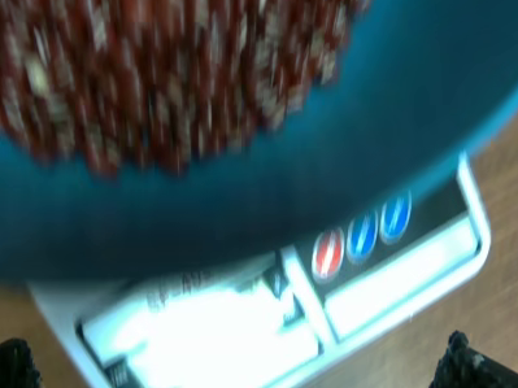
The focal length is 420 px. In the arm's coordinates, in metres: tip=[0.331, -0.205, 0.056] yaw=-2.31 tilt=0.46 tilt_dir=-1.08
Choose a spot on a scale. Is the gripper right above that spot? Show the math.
Scale: pixel (194, 344)
Spot straight below the gripper: (216, 311)
Error right in the image ≈ -0.008 m
Error up in the image ≈ -0.011 m
Image right, in the arm's axes = (cos(yaw), sin(yaw)) = (cos(-2.31), sin(-2.31)) = (-0.674, -0.739)
Image up, in the arm's axes = (-sin(yaw), cos(yaw)) = (0.739, -0.674)
Move = error right · image right + error up · image up = -0.008 · (-0.674, -0.739) + (-0.011) · (0.739, -0.674) = (-0.003, 0.013) m
Target = tip + move = (0.331, -0.205) + (-0.003, 0.013) = (0.328, -0.192) m
Length of the move = √((-0.003)² + 0.013²) = 0.013 m
Lined up (within 0.02 m)? 0.013 < 0.02, so yes
